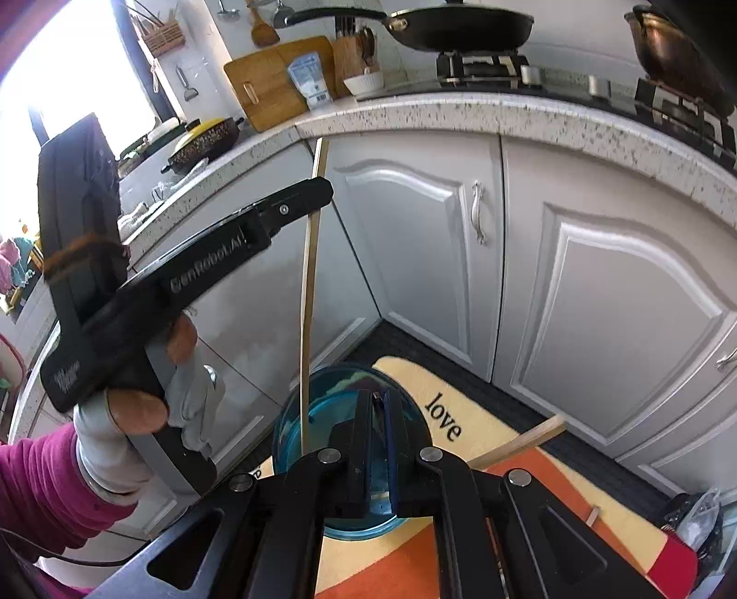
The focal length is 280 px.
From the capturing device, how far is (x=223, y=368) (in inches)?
26.12

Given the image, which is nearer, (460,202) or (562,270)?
(562,270)

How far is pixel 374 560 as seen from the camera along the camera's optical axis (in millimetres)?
217

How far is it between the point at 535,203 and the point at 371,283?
612 millimetres

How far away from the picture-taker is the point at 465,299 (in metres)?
0.574

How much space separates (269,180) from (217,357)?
1.442 ft

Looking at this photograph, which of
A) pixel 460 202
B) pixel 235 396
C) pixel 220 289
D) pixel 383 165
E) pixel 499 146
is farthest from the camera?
pixel 235 396

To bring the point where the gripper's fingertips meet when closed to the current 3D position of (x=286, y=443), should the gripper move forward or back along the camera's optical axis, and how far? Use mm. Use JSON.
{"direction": "forward", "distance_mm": 74}

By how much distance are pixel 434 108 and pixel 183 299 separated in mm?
352

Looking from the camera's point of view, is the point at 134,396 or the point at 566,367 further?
the point at 566,367

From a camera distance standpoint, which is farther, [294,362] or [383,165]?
[294,362]

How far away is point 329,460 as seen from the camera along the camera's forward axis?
7.5cm

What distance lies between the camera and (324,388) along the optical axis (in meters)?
0.211

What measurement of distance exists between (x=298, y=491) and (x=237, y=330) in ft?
2.174

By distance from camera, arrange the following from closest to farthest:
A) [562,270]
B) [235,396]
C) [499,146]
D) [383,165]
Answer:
[499,146]
[562,270]
[383,165]
[235,396]

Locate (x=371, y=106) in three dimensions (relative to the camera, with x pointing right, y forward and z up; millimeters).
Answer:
(1, 332, 331)

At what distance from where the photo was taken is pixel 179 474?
122mm

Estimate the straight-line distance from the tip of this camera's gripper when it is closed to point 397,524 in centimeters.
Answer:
9.3

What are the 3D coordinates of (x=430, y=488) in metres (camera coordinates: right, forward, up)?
(0.016, 0.068, -0.045)

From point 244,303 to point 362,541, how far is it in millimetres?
567

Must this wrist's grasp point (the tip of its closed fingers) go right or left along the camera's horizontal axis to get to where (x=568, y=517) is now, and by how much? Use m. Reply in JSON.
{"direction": "right", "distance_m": 0.049}

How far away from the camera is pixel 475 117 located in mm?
243

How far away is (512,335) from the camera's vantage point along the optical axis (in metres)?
0.533

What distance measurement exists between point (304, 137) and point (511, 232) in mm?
454

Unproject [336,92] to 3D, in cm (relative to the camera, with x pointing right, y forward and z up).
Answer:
(-10.8, 65.9, 73.4)

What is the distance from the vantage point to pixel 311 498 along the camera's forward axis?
0.060 meters

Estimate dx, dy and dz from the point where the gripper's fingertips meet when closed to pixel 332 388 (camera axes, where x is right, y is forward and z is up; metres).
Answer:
(-0.030, 0.082, -0.010)
